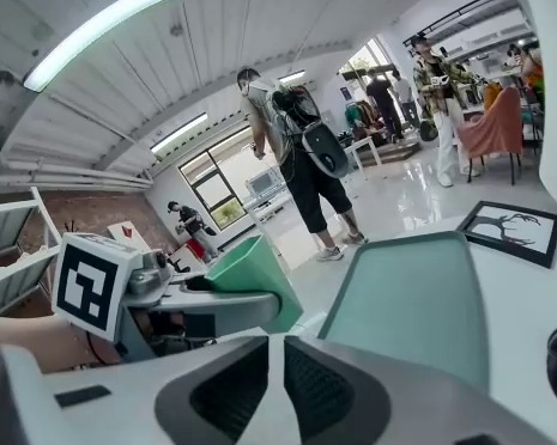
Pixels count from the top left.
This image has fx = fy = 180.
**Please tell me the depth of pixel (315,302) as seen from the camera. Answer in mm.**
Approximately 1289 millimeters

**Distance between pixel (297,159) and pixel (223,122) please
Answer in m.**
Approximately 3.788 meters

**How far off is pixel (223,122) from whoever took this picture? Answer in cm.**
Approximately 420.1 centimeters

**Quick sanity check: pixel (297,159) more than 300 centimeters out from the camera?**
No

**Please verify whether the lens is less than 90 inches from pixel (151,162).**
No

